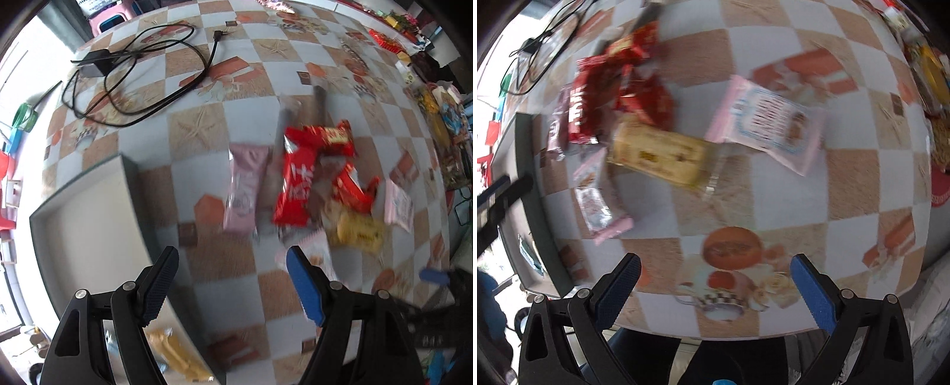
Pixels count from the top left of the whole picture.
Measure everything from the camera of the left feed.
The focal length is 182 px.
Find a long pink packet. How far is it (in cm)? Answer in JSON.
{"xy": [244, 187], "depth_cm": 17.6}
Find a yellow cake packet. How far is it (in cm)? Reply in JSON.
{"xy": [359, 233], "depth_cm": 15.8}
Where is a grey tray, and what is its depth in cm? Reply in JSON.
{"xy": [89, 225], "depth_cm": 16.7}
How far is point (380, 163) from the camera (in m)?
0.179
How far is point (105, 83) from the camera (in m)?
0.185
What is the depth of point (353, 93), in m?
0.188
